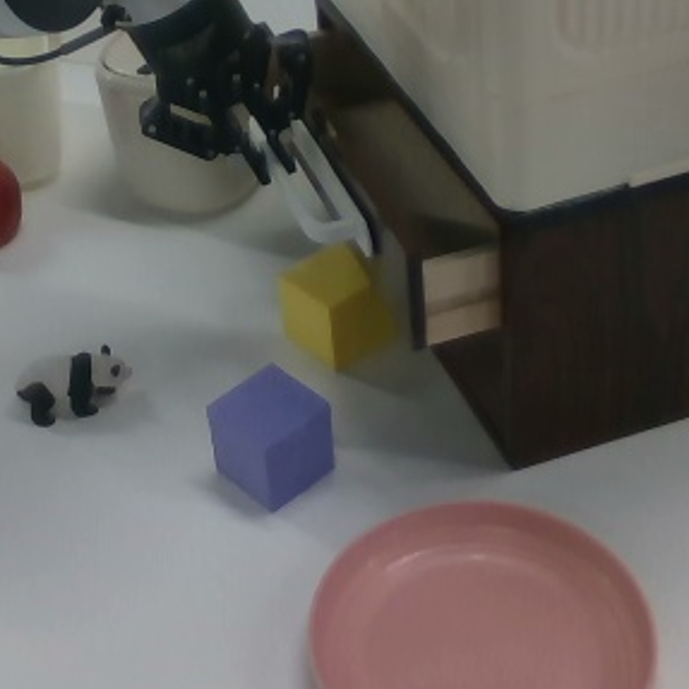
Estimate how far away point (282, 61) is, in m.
0.985
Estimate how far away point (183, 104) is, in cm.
98.9
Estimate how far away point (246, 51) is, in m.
0.968
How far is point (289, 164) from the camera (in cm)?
103.2
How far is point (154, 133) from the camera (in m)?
0.999
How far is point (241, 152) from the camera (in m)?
1.019
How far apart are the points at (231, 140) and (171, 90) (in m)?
0.061
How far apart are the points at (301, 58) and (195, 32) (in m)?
0.087
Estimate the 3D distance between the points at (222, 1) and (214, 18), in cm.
1.2
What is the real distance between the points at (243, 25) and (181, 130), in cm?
9.6
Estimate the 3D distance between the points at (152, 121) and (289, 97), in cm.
9.5
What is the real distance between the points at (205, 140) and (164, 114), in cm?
3.6
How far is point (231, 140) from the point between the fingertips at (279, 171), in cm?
5.6
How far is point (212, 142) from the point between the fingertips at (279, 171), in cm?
6.2
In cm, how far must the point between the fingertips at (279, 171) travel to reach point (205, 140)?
6.8
